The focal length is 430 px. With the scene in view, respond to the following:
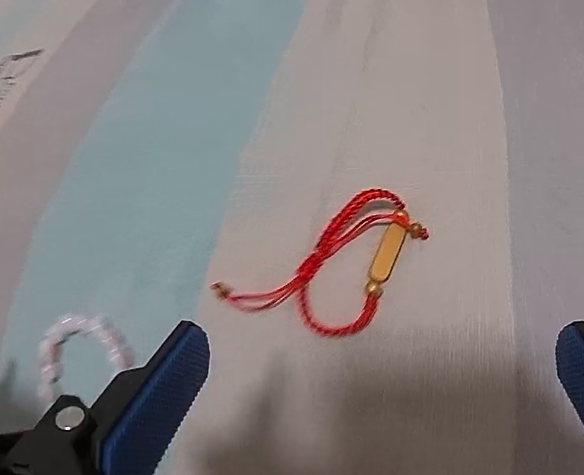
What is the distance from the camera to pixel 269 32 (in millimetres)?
304

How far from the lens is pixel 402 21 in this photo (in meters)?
0.279

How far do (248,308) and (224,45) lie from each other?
0.210 m

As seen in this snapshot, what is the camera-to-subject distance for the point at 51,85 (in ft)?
1.183

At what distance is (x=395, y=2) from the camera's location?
292 mm

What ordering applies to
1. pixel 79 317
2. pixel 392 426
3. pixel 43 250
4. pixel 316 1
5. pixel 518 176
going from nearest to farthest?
pixel 392 426, pixel 518 176, pixel 79 317, pixel 43 250, pixel 316 1

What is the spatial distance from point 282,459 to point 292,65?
23.6 centimetres

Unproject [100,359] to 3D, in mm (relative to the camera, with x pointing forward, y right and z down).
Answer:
(212, -106, 65)

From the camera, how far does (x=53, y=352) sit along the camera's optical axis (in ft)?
0.718

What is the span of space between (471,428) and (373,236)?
0.099m

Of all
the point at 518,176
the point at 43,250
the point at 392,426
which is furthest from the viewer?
the point at 43,250

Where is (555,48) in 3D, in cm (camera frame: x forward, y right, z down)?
(23.5, 17.5, -13.0)

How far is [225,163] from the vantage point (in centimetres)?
25.0

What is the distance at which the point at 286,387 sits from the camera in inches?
7.22

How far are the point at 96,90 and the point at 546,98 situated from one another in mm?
343

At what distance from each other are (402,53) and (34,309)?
11.48 inches

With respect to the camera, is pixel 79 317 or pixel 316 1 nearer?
pixel 79 317

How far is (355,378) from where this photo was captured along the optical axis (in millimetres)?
177

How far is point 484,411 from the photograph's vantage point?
15.6cm

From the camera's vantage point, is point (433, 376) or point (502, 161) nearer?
point (433, 376)

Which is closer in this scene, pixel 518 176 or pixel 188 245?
pixel 518 176

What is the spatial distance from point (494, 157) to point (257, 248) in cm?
13.2

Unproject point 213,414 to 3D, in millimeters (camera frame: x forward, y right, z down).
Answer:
(186, -39, 80)
